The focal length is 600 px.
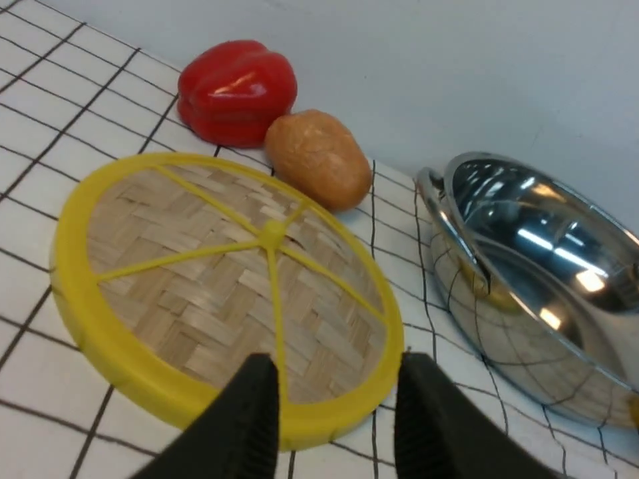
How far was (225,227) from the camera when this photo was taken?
0.34 metres

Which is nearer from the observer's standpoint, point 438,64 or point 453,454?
point 453,454

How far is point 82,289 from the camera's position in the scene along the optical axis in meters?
0.29

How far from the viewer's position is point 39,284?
0.970ft

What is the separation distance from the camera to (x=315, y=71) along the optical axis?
1.820ft

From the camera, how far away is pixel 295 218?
39.1cm

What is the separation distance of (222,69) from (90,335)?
24.7 cm

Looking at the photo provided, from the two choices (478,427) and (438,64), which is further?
(438,64)

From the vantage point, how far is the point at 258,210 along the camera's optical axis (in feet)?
1.23

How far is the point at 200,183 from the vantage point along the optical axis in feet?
1.24

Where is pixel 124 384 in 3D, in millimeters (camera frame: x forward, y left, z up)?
(271, 88, -65)

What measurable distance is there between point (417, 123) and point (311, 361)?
0.34m

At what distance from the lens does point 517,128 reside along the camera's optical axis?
0.58 meters

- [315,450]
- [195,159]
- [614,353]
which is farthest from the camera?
[614,353]

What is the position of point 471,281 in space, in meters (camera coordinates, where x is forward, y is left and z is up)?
(0.404, -0.103, -0.028)

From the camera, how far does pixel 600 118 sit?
0.58m

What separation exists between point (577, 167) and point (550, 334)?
303 mm

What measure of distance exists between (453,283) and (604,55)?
277 millimetres

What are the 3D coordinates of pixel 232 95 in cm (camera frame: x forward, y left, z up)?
(44.7, 6.4, 10.7)

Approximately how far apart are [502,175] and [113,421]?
404mm

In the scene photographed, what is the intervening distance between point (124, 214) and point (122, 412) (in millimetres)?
111

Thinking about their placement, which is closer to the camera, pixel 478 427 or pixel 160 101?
pixel 478 427

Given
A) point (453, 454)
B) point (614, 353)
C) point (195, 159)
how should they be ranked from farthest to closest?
point (614, 353) → point (195, 159) → point (453, 454)
